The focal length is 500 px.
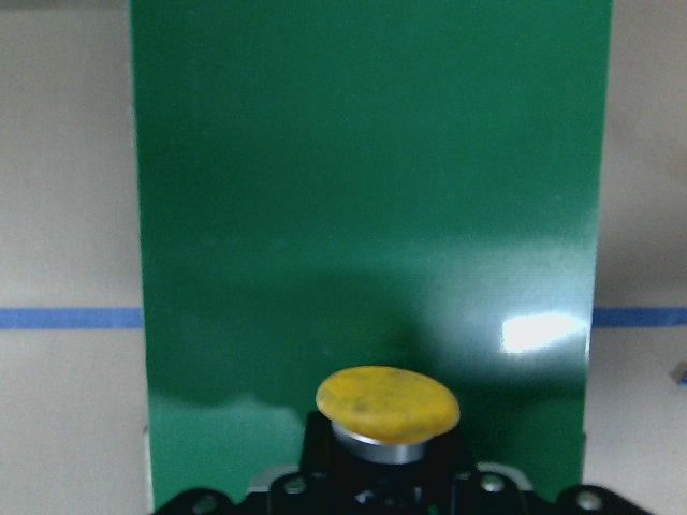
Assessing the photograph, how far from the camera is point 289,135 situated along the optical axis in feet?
0.504

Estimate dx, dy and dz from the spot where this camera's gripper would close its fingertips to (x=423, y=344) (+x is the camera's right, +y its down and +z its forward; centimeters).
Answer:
(1.3, -2.9, 0.4)

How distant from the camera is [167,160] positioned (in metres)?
0.153

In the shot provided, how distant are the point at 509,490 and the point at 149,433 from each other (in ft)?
0.378

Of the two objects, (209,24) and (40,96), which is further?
(40,96)

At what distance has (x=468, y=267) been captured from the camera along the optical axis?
6.37 inches

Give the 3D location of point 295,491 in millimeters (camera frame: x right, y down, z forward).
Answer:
(-12, 52, 110)

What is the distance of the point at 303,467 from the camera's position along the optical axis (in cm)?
12.4

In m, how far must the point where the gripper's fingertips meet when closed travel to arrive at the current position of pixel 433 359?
0.030

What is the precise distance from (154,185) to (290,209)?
0.139 ft

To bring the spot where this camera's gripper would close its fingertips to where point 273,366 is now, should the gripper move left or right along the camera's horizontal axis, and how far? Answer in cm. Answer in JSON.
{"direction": "left", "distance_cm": 3.7}

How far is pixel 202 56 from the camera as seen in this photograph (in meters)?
0.149

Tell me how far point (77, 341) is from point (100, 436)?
48mm

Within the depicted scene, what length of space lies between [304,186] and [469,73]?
0.062 metres

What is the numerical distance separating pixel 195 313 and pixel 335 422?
0.188 feet

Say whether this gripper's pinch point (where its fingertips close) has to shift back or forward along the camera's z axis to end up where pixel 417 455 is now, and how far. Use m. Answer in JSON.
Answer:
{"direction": "back", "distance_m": 0.026}

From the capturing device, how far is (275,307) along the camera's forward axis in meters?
0.161

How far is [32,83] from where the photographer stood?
216 mm

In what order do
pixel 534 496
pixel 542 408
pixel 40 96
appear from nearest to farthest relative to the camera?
pixel 534 496, pixel 542 408, pixel 40 96

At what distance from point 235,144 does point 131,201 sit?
0.097 m

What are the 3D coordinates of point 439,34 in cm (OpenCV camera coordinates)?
(2.8, -6.8, 15.2)

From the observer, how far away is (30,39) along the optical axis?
0.213 m

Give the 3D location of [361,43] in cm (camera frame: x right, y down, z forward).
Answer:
(0.4, -6.5, 15.1)

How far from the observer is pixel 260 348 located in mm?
163

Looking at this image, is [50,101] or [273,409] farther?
[50,101]

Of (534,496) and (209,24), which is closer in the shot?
(534,496)

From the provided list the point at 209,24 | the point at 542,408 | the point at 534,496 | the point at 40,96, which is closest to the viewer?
the point at 534,496
